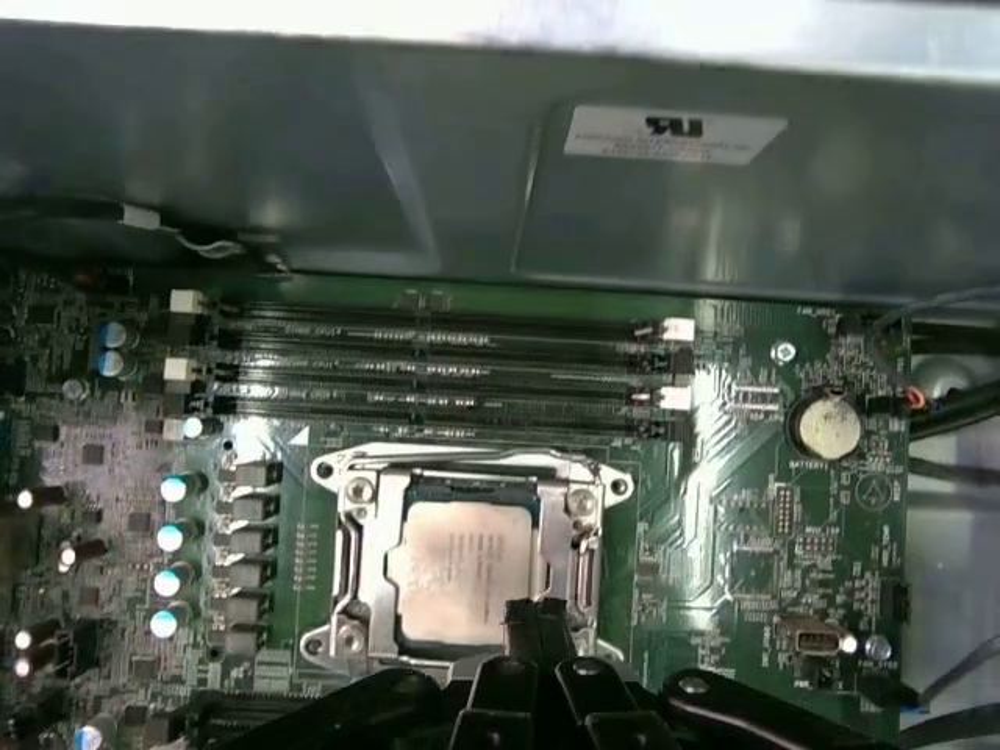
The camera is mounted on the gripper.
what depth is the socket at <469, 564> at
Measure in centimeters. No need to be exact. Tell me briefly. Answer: In this image, the depth of the socket at <469, 564> is roughly 19 centimetres.
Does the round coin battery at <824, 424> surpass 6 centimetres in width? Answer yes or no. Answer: no
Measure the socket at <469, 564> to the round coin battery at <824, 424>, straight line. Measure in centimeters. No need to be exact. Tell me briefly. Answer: The distance from the socket at <469, 564> to the round coin battery at <824, 424> is 12 centimetres.
